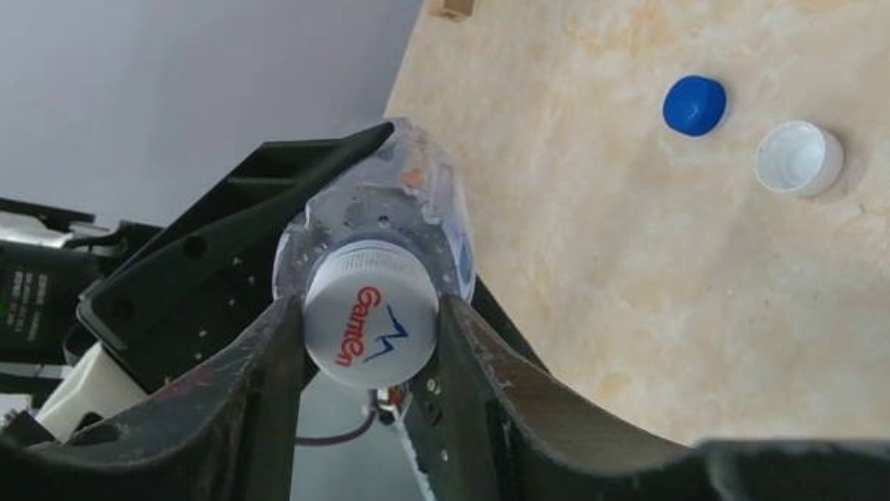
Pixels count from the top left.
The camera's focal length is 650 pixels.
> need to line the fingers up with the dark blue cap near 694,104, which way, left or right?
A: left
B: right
B
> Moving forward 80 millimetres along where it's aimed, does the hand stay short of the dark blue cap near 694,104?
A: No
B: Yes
B
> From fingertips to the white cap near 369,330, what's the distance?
6 millimetres.
